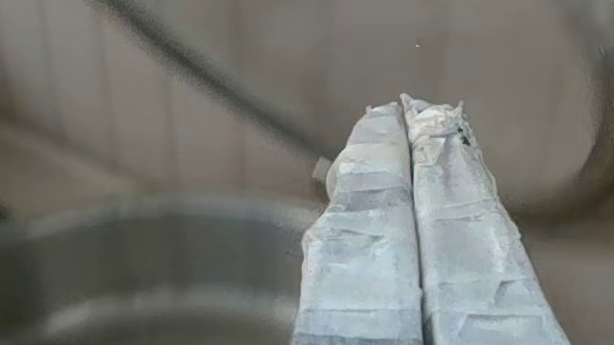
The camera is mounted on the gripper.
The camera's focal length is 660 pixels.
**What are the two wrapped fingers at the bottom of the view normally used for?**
They are normally used for gripping and picking things up.

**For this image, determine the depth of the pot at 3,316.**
about 15.5 inches

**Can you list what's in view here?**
There are two gripper fingers wrapped in whitish tape, a blurry round metallic object on the left, a thin dark bar or cable, a dark curved shape on the right, and a pale background with faint lines.

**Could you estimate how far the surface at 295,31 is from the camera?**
about 16.6 inches

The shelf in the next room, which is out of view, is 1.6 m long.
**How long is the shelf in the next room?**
The shelf in the next room is 1.6 m long.

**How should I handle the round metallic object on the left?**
Hold it steadily by its rim, and check that it isn't hot before touching it.

